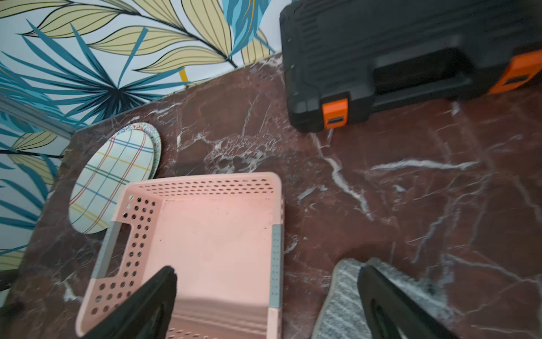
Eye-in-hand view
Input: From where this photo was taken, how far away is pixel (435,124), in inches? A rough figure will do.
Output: About 12 inches.
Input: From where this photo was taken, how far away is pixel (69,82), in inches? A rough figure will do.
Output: About 21 inches.
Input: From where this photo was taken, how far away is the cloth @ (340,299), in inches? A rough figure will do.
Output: About 9 inches.
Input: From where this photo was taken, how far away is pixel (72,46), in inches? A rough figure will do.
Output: About 18 inches.
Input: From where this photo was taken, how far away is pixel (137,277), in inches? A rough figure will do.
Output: About 14 inches.
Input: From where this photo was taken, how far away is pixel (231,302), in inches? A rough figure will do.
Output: About 11 inches.
